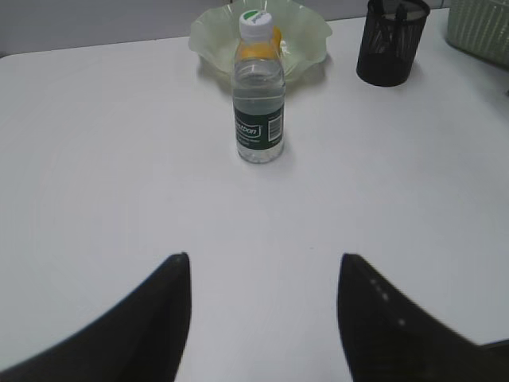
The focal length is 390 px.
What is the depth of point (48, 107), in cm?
55.7
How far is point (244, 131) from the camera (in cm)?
44.2
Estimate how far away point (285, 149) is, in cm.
49.4
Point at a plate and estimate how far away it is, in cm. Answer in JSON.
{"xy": [311, 36], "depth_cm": 60.8}
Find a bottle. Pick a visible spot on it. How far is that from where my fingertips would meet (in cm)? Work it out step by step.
Where the fingertips would meet: pixel (261, 280), depth ≈ 12.0 cm
Bottle: pixel (258, 104), depth ≈ 41.2 cm
Forward = object depth − fingertip depth = 41.2 − 12.0 = 29.2 cm
Right of the fingertips ≈ 0.2 cm
Down from the fingertips ≈ -10.8 cm
Distance = √(forward² + right² + down²) = √(29.2² + 0.2² + (-10.8)²) = 31.1 cm
